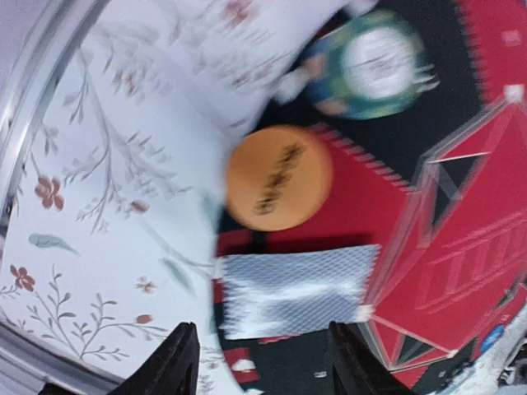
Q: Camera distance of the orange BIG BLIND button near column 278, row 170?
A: Approximately 12.8 cm.
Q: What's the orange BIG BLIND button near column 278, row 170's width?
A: 5.2 cm
